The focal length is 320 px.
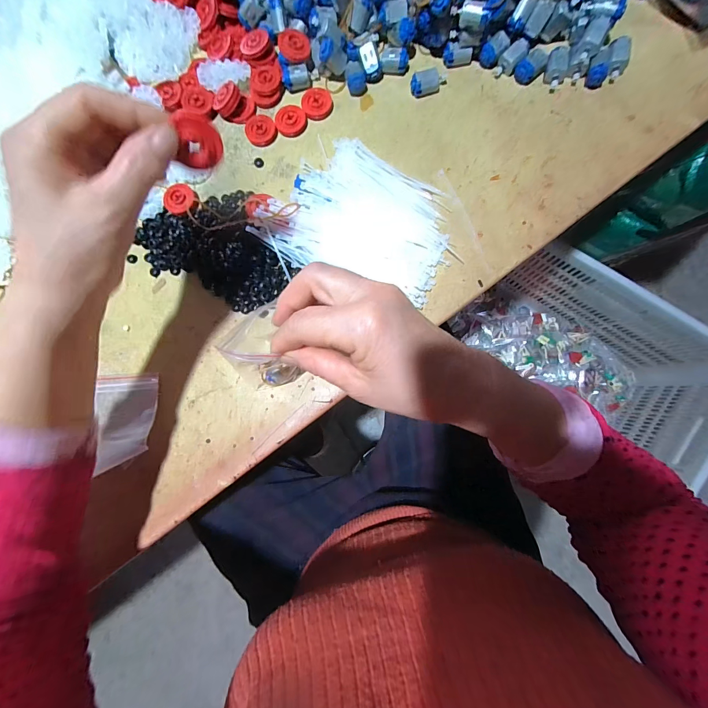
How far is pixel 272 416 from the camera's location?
31.2 centimetres

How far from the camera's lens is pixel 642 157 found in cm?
30.7

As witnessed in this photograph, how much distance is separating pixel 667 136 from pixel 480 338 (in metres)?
0.67

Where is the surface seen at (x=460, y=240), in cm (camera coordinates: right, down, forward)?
(10.4, -11.1, 31.7)

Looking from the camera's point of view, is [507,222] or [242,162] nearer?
[507,222]

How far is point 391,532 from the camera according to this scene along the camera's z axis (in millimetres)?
349

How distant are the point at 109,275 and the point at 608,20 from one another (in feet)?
1.55

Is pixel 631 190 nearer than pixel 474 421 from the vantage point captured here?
No

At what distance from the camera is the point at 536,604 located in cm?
22.1

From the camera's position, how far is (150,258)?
0.34 metres

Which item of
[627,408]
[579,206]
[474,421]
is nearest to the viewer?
[474,421]

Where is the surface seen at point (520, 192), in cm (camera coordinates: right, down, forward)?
(16.4, -15.9, 31.8)

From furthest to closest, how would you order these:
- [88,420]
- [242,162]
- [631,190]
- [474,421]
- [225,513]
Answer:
[631,190] > [225,513] > [242,162] > [88,420] > [474,421]

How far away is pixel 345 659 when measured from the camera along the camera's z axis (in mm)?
206

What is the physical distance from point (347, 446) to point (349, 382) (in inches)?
32.53

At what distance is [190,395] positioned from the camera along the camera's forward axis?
32.1 centimetres

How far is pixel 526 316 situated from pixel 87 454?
102.7 cm

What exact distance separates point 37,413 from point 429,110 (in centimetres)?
42.4

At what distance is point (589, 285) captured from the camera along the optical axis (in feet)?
2.50

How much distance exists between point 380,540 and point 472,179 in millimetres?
385

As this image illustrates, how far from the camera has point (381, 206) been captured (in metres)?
0.32

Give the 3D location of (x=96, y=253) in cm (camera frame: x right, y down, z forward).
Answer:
(-14.6, -5.7, 18.4)
